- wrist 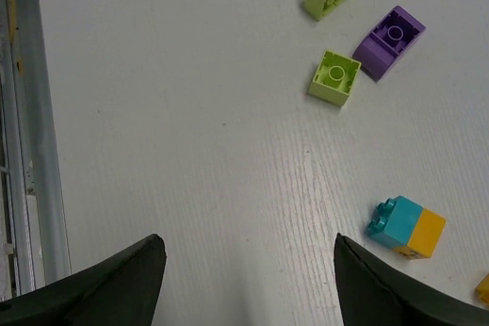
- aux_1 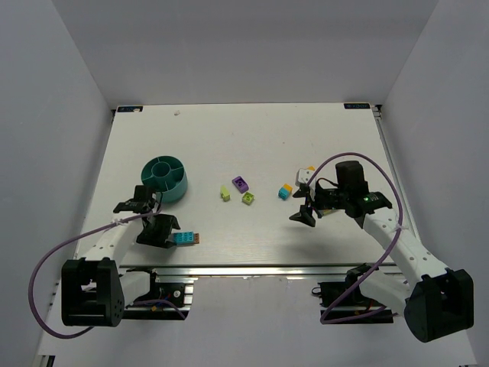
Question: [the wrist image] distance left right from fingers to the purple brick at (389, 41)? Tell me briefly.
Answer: It's 10.9 centimeters to the right.

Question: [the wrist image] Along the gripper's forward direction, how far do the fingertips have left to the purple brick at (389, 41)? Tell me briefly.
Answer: 21.6 centimeters or so.

